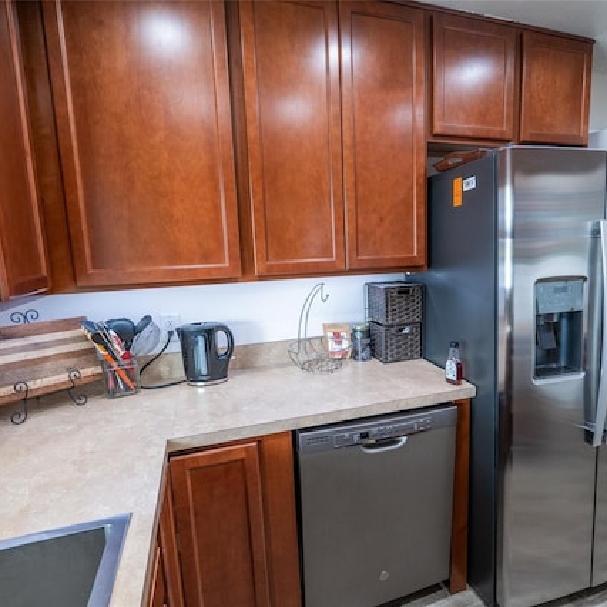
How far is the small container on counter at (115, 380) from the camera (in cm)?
152.0
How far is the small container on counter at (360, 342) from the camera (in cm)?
189.7
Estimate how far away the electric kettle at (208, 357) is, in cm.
160.4
